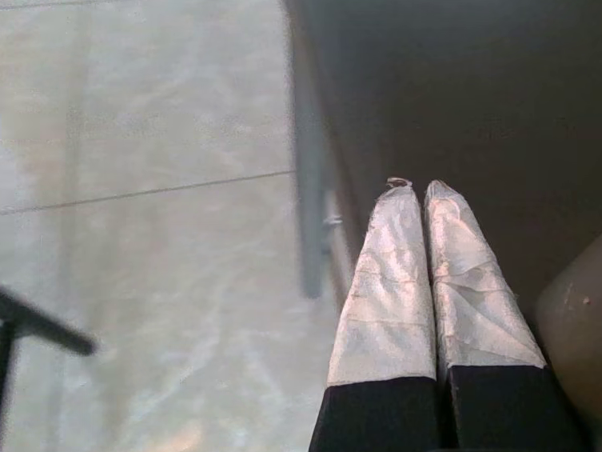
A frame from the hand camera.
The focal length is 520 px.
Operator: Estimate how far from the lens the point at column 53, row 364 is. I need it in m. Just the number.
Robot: 0.829
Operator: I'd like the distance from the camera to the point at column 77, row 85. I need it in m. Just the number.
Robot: 1.181
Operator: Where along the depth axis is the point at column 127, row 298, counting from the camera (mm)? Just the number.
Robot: 886
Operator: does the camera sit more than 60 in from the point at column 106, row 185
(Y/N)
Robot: N
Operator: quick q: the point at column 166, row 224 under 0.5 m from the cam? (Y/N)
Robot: N
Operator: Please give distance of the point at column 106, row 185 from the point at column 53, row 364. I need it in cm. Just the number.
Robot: 34.4
